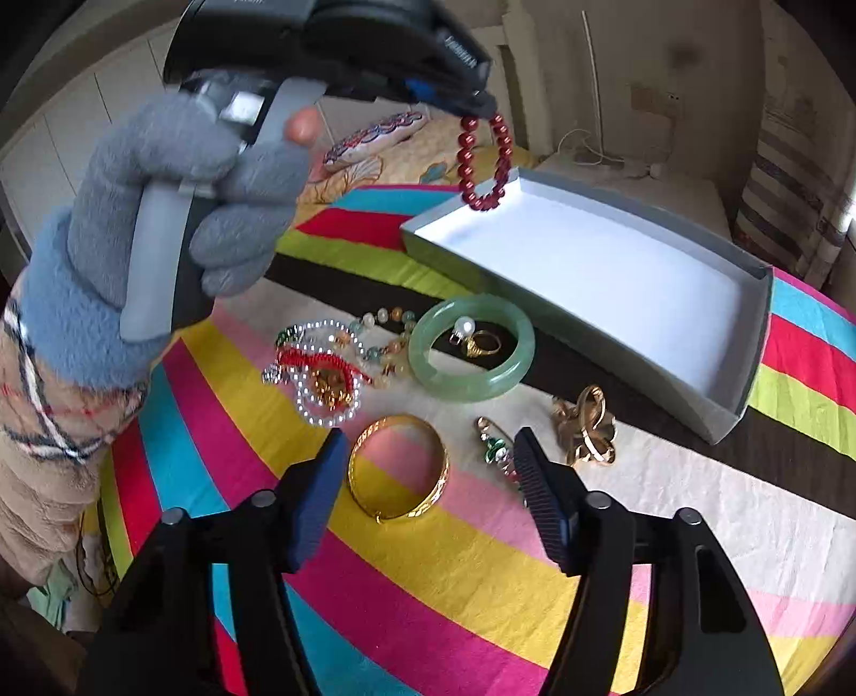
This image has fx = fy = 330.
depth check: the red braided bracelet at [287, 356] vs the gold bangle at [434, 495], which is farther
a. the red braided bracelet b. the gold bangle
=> a. the red braided bracelet
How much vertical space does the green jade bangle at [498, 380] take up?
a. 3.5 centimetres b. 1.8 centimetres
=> b. 1.8 centimetres
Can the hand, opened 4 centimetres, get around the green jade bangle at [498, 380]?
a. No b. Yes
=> a. No
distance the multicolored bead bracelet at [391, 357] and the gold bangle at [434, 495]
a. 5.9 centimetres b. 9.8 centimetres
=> b. 9.8 centimetres
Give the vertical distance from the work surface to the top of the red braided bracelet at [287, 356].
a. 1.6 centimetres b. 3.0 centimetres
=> b. 3.0 centimetres
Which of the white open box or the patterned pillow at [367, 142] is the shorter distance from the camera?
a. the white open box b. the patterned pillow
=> a. the white open box
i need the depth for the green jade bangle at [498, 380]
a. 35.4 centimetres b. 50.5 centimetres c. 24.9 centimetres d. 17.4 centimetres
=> d. 17.4 centimetres
